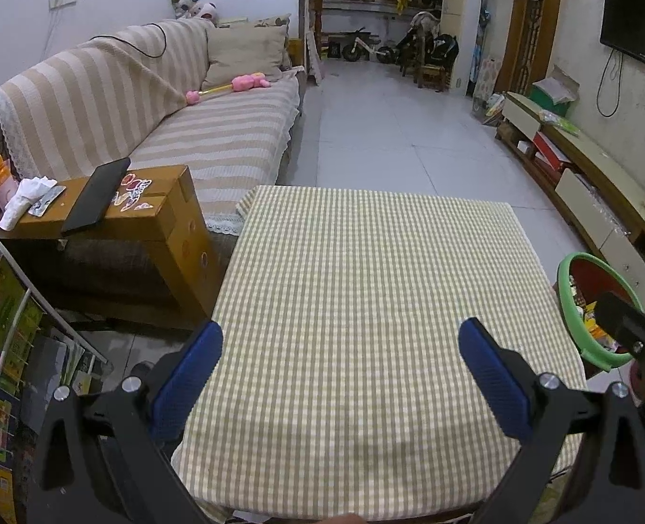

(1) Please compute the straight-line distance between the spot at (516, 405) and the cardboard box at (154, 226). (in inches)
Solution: approximately 14 inches
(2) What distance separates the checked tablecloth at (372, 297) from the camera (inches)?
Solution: approximately 16 inches
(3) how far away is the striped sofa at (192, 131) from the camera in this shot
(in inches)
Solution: approximately 36 inches
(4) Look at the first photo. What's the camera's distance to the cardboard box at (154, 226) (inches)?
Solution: approximately 12 inches
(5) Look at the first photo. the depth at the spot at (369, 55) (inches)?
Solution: approximately 141 inches
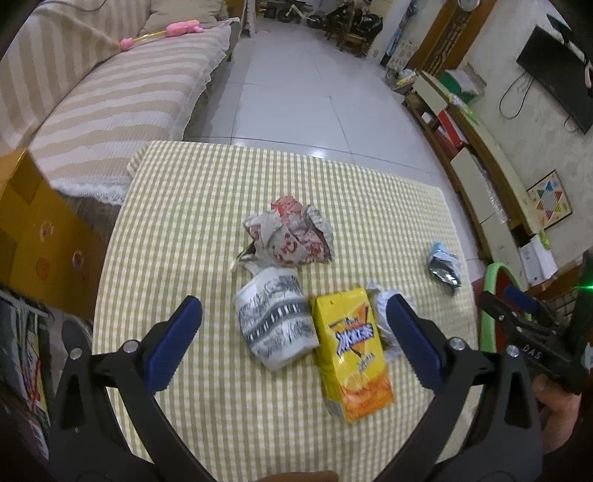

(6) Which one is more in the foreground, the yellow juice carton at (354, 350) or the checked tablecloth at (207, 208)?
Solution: the yellow juice carton
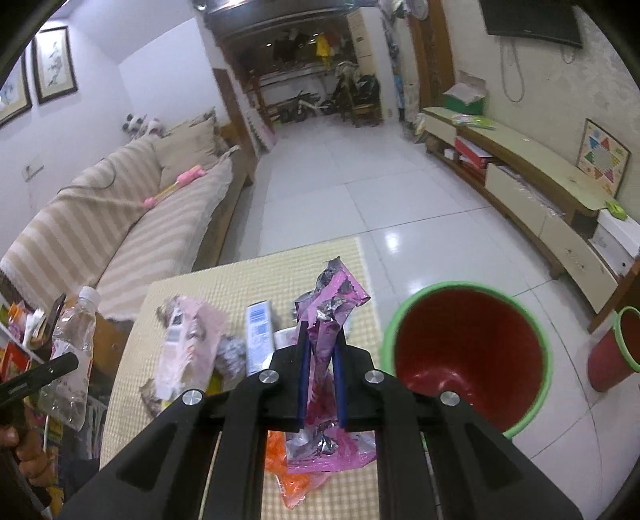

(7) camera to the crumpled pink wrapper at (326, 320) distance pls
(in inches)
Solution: approximately 4 inches
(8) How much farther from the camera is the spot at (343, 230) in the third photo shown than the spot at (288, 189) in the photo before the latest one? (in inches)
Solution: 38 inches
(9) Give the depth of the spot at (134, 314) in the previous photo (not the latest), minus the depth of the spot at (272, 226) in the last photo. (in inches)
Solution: -50 inches
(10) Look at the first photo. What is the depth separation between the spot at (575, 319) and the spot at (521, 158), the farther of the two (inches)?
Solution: approximately 49 inches
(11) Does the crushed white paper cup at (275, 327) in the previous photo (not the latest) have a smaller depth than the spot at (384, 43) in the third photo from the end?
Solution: yes
